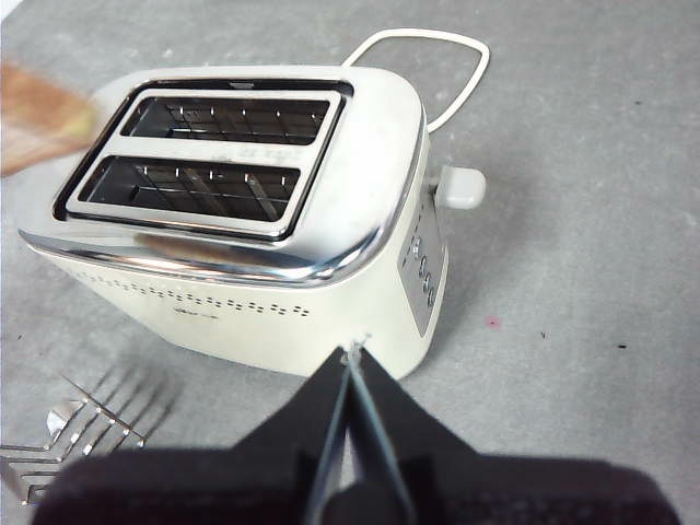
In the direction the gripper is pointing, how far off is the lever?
188 millimeters
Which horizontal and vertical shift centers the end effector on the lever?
right: 64 millimeters / up: 4 millimeters
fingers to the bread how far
167 millimeters
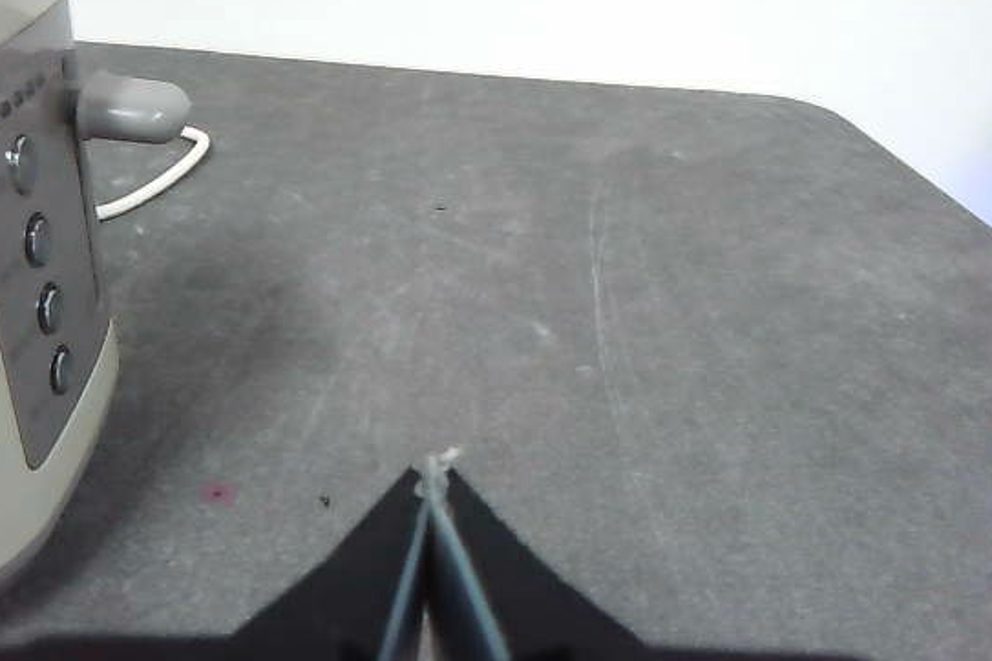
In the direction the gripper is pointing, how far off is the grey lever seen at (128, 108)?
131 millimeters
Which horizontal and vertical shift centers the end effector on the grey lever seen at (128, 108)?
left: 91 millimeters / up: 44 millimeters
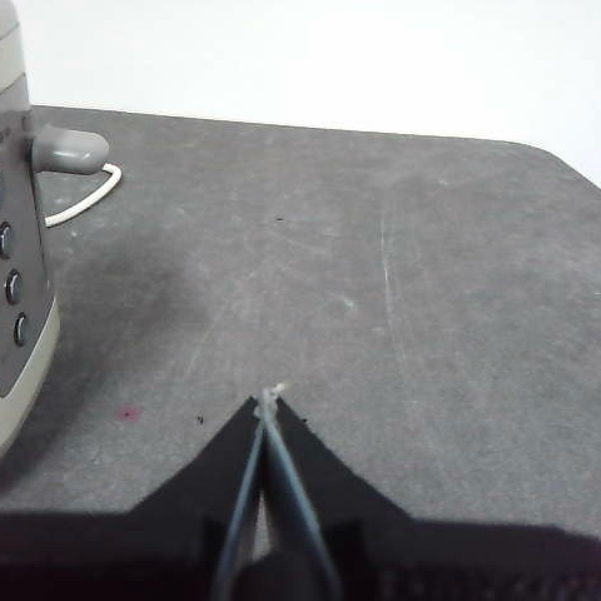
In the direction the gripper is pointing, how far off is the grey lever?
132 millimeters
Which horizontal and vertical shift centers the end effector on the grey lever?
left: 89 millimeters / up: 45 millimeters
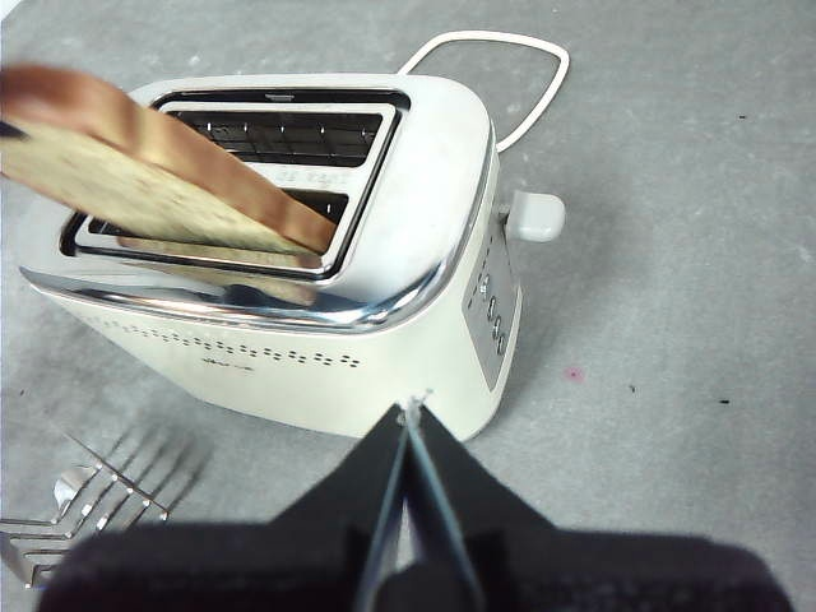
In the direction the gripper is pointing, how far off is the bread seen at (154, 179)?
89 millimeters
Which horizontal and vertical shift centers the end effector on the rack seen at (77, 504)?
left: 257 millimeters / down: 227 millimeters
